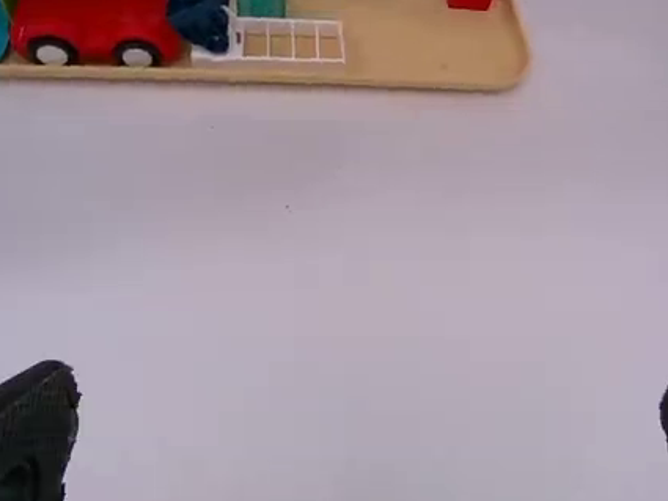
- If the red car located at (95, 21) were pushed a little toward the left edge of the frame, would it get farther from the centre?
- yes
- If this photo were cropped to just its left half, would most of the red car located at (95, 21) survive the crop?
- yes
